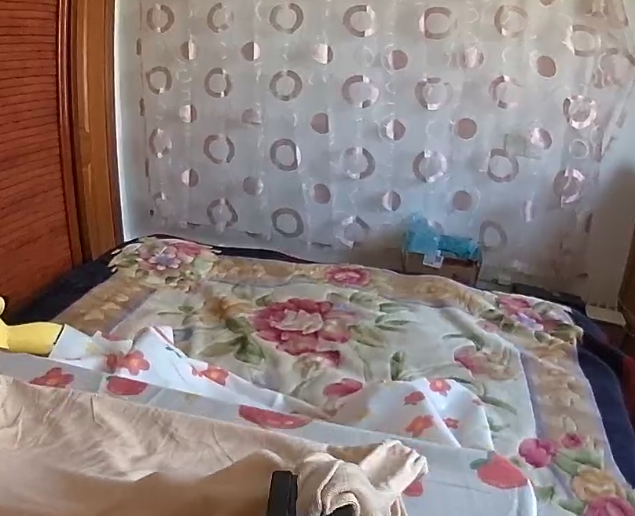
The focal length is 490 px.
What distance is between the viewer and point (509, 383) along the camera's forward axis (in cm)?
102.3

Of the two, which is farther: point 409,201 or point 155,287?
point 409,201

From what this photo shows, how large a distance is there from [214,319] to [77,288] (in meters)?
0.443

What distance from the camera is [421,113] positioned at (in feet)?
6.439

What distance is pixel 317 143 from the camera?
210.4 centimetres

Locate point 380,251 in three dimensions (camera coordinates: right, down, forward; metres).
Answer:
(0.286, -0.034, 2.195)

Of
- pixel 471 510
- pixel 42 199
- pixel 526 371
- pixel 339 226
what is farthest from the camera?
pixel 339 226

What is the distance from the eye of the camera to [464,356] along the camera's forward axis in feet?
3.687

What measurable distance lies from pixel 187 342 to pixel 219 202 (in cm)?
128.4

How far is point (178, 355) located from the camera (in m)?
0.879

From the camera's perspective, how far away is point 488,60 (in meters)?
1.813

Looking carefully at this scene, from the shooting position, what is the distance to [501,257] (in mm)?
2050

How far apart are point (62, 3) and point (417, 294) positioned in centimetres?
138.5

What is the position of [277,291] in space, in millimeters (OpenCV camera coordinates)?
(-114, 96, 1397)

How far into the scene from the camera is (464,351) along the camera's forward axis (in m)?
1.142

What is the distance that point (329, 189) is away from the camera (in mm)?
2163

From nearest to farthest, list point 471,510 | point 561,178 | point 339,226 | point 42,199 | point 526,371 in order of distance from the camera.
point 471,510 < point 526,371 < point 42,199 < point 561,178 < point 339,226

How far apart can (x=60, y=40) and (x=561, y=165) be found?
1882mm

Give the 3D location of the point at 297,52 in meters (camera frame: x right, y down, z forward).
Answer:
(-0.081, -0.907, 1.984)

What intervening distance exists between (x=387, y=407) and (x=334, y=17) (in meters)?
1.710

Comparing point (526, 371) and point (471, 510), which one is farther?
point (526, 371)

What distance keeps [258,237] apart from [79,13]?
4.445 feet

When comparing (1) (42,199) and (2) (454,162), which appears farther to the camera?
(2) (454,162)
